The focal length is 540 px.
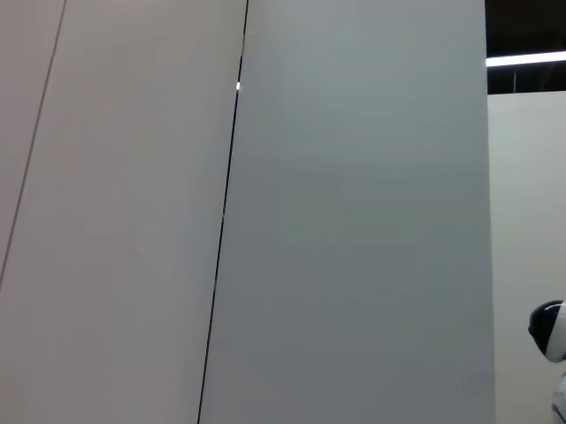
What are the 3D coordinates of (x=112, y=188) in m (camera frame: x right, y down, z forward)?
(-0.174, -0.027, 0.573)

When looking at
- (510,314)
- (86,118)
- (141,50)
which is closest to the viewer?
(86,118)

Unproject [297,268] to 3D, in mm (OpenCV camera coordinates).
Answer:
(30, 78, 781)

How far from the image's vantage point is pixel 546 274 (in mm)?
2429

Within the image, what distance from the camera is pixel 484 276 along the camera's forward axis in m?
0.720

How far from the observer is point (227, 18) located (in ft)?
2.867

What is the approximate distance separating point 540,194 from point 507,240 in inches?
10.89

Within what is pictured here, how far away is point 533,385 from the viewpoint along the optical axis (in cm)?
230.8

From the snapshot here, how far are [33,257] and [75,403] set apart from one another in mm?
150

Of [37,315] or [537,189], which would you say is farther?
[537,189]

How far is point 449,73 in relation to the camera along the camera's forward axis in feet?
2.700

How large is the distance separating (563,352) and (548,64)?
2502 millimetres

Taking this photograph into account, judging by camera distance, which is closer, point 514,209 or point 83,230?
point 83,230

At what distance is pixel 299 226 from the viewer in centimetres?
80.1

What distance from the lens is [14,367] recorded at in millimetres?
445

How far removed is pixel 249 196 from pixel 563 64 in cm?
356.1

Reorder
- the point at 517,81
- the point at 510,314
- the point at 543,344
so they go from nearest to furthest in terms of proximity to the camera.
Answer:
the point at 543,344 → the point at 510,314 → the point at 517,81

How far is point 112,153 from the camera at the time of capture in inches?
22.65

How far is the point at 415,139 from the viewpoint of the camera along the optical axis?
80.2cm

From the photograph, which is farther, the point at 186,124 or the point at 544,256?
the point at 544,256

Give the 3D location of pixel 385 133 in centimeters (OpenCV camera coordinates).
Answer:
(16.3, -12.2, 81.6)

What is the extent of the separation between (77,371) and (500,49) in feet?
12.767

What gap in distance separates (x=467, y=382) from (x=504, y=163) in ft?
7.167
